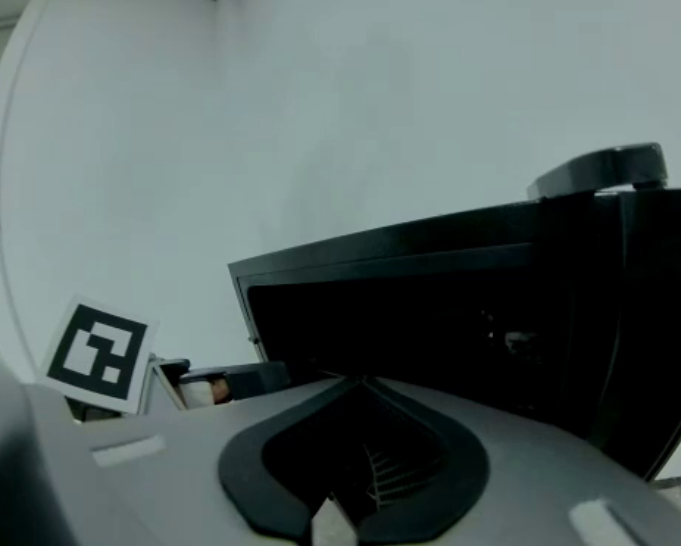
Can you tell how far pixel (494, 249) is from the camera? 11cm
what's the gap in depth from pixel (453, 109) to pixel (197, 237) 42cm
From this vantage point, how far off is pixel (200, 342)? 77cm
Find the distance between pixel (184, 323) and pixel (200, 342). 10cm
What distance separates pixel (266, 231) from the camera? 87cm
